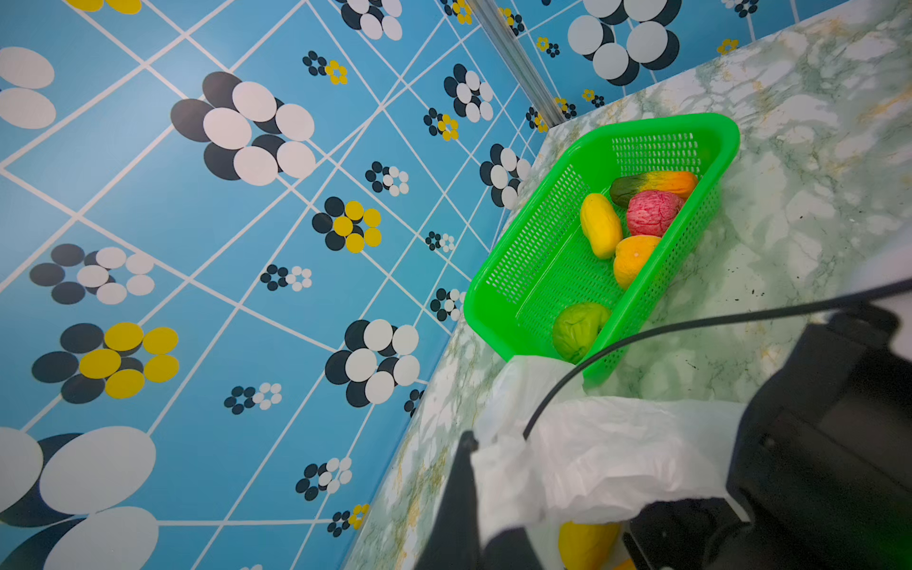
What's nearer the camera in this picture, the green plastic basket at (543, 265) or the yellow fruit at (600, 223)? Looks like the yellow fruit.
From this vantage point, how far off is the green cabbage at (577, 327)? Roughly 0.370 metres.
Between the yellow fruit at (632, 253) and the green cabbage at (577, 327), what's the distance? About 0.109 metres, straight-line.
